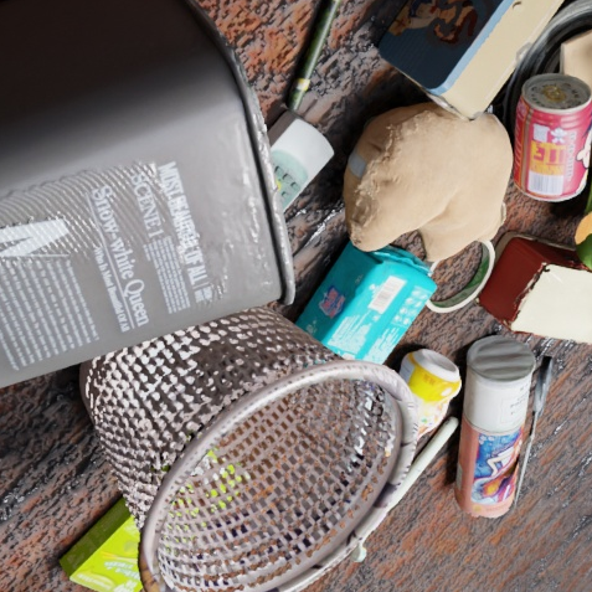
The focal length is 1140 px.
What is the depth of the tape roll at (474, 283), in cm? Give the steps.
Opposite edges: (493, 243), (430, 311)
Physical size parallel to the image plane ≈ 8.7 cm
Apparent size = √((493 - 430)² + (311 - 243)²) = 93 px
Depth = focal length × physical size / apparent size = 1140 × 8.7 / 93 = 106.6 cm
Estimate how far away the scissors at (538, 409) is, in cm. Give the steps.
Opposite edges: (554, 356), (512, 500)
Physical size parallel to the image plane ≈ 16.5 cm
Apparent size = √((554 - 512)² + (500 - 356)²) = 150 px
Depth = focal length × physical size / apparent size = 1140 × 16.5 / 150 = 125.4 cm
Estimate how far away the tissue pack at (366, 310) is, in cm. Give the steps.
Opposite edges: (403, 249), (334, 352)
Physical size parallel to the image plane ≈ 10.9 cm
Apparent size = √((403 - 334)² + (352 - 249)²) = 124 px
Depth = focal length × physical size / apparent size = 1140 × 10.9 / 124 = 100.2 cm
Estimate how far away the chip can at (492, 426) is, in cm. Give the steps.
Opposite edges: (505, 335), (482, 517)
Physical size parallel to the image plane ≈ 19.7 cm
Apparent size = √((505 - 482)² + (517 - 335)²) = 183 px
Depth = focal length × physical size / apparent size = 1140 × 19.7 / 183 = 122.7 cm
